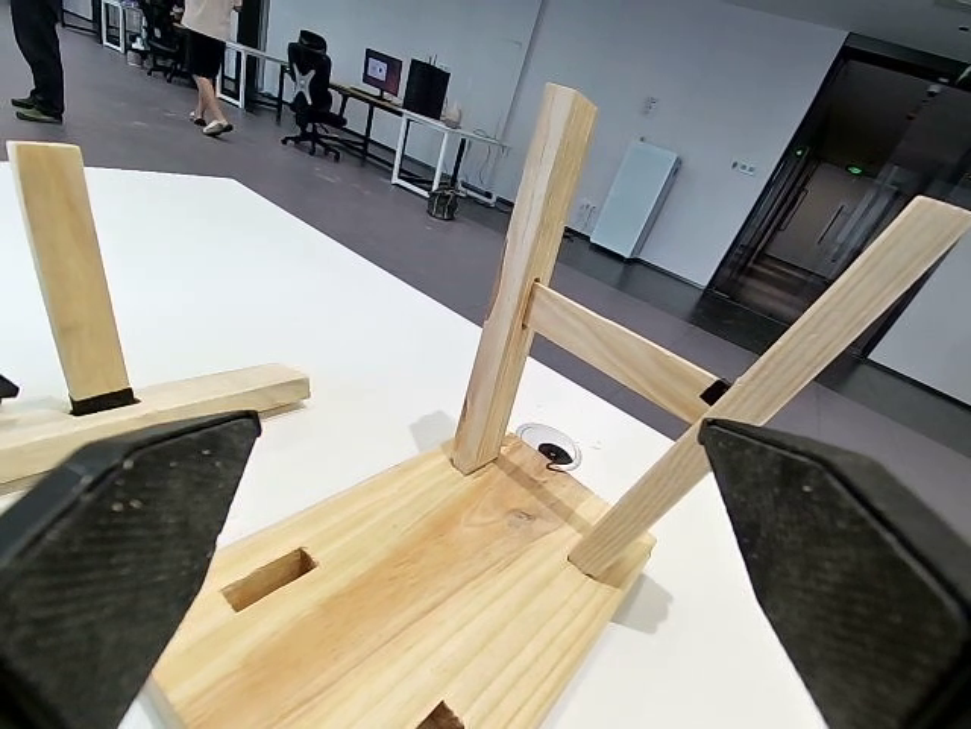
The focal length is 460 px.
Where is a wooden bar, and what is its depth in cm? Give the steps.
Location: (642, 365)
Edge pixels: (531, 302), (701, 399)
Apparent size = sqrt((701 - 531)^2 + (399 - 302)^2) = 196 px
True size ≈ 10.4 cm
Distance = focal length * true size / apparent size = 460 * 10.4 / 196 = 24.4 cm
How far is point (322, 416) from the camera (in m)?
0.322
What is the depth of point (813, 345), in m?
0.177
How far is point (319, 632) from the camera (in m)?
0.181
